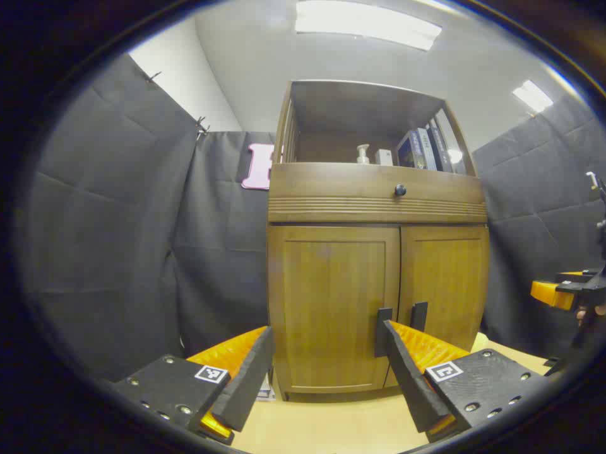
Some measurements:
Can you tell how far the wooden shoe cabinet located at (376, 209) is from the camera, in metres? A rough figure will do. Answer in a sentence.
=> From where the picture was taken, the wooden shoe cabinet located at (376, 209) is about 0.16m away.
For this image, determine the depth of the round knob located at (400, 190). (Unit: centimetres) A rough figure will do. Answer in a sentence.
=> The round knob located at (400, 190) appears at a camera distance of 16cm.
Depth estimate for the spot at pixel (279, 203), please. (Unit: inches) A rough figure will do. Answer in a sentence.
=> Measured from the camera, the spot at pixel (279, 203) is 7in away.
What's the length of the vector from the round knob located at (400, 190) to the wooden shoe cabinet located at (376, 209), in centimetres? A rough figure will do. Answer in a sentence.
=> As the crow flies, the round knob located at (400, 190) to the wooden shoe cabinet located at (376, 209) is 3cm.
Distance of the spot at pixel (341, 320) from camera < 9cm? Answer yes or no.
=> No.
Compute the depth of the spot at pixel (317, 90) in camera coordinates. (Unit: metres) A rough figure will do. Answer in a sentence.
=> Seen from the camera, the spot at pixel (317, 90) lies at a depth of 0.24m.
